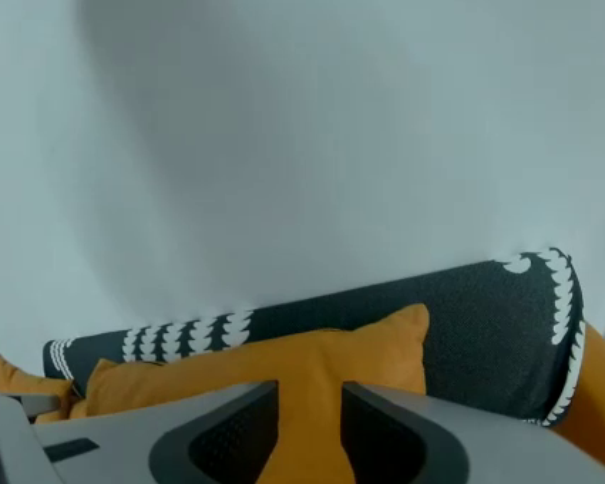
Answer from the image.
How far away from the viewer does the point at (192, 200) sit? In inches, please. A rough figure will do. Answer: Around 9in.
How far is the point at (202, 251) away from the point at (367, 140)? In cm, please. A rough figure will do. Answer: About 22cm.
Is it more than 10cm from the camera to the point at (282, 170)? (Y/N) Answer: Y
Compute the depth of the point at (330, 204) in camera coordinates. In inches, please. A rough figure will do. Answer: Maybe 9in.
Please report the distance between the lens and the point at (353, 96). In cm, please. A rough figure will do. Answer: Looks like 17cm.
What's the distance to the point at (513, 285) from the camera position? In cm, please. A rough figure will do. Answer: It's roughly 18cm from the lens.
